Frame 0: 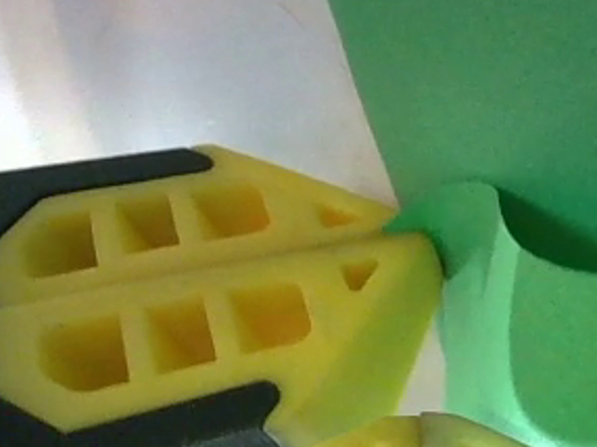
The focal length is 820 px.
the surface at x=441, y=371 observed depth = 5.6 in
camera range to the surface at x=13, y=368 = 4.3 in
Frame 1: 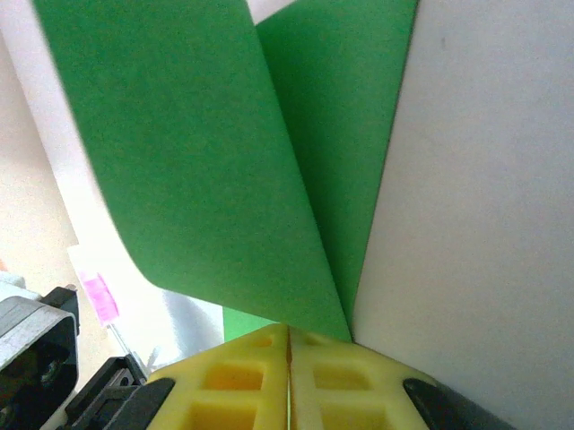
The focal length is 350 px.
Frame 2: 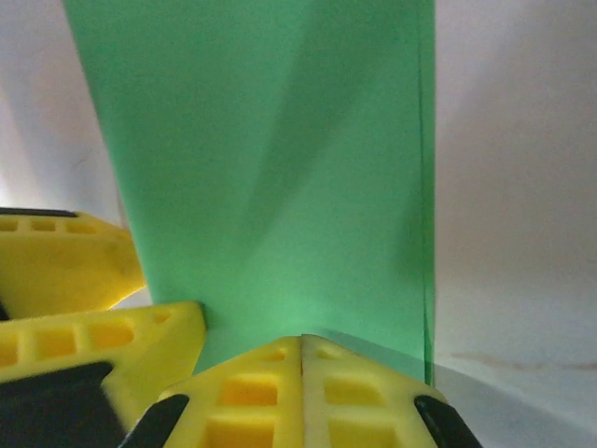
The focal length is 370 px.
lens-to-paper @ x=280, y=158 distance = 3.4 in
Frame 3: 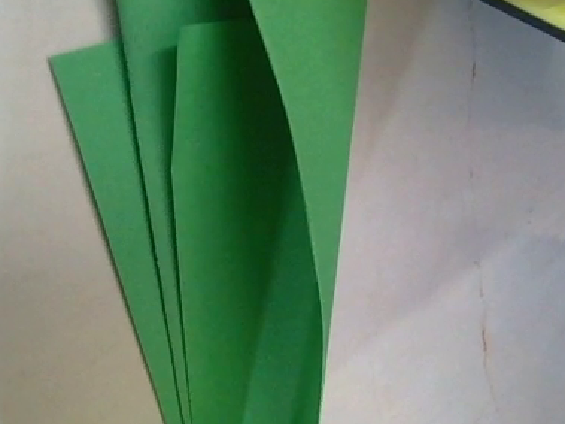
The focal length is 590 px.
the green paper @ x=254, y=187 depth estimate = 3.3 in
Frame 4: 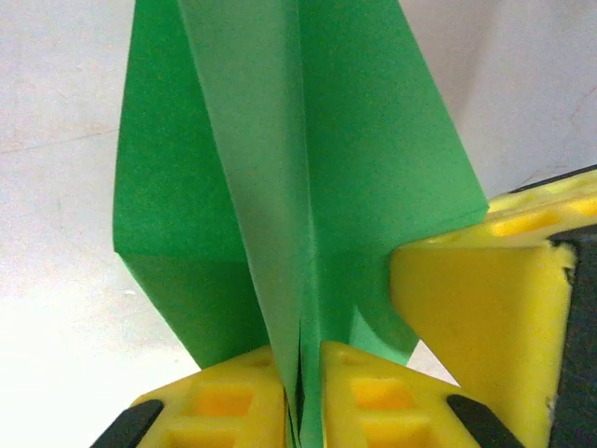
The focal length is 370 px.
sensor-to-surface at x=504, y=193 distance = 4.6 in
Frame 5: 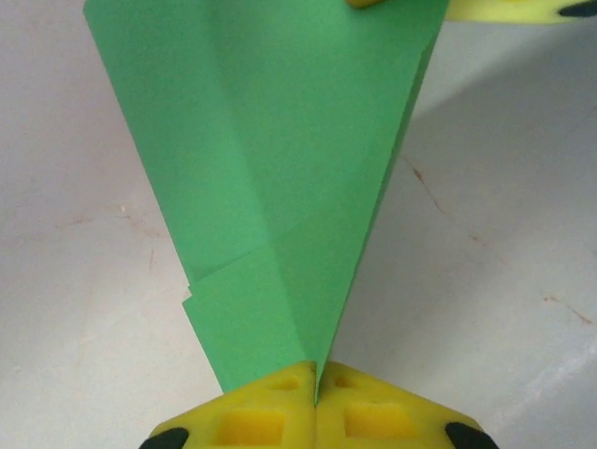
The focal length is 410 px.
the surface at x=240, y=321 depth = 4.6 in
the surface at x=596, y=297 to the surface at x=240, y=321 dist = 3.8 in
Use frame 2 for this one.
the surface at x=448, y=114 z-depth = 2.4 in
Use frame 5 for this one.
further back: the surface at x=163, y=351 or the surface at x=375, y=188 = the surface at x=163, y=351
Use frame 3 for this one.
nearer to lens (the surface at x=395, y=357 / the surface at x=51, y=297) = the surface at x=51, y=297
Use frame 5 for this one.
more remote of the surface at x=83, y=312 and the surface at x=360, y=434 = the surface at x=83, y=312
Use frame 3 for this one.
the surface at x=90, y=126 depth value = 2.7 in
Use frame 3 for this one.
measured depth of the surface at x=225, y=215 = 3.2 in
